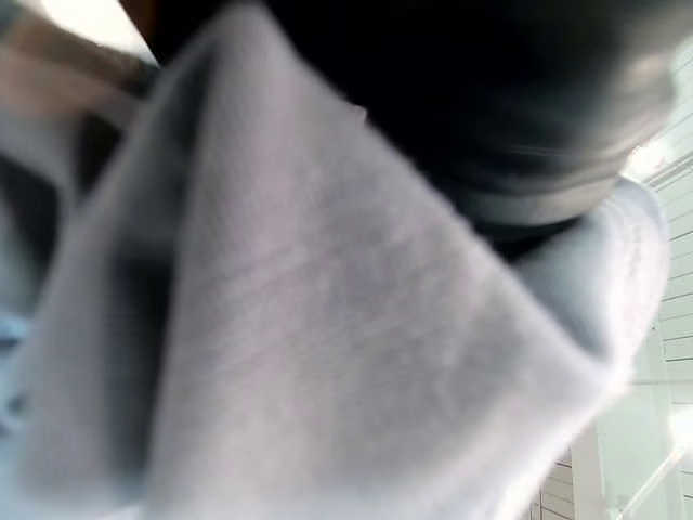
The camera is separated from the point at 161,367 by 6.3 cm.
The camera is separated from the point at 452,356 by 6.0 cm.
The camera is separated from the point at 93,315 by 5.9 cm.
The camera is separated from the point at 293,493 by 5.7 cm.
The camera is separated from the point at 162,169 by 6.4 cm.
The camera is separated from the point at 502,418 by 6.2 cm.
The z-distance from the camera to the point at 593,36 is 5.1 cm.
